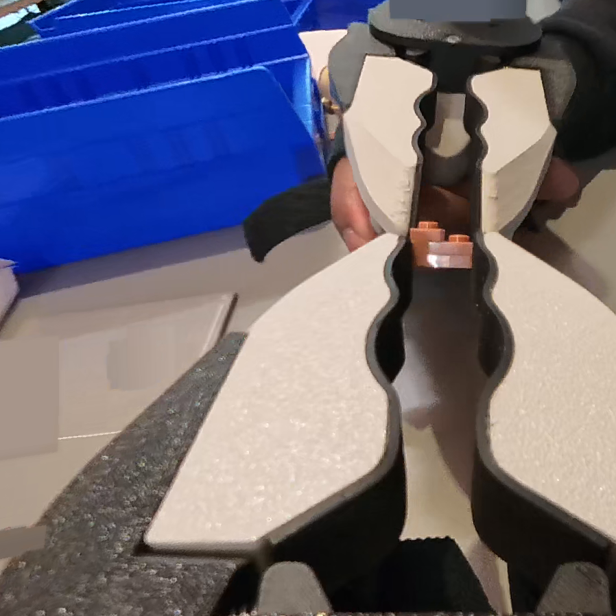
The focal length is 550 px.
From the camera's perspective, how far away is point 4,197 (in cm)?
38.3

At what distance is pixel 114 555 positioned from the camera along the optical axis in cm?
6.9

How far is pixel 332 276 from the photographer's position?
4.37 inches

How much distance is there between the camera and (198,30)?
1.647 ft

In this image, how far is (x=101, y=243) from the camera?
0.411 metres

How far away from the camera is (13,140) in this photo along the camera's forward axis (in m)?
0.355

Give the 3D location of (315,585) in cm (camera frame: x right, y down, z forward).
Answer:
(0.2, 2.9, 6.0)

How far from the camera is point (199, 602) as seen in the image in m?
0.063

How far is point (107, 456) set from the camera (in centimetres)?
8.2

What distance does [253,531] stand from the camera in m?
0.068
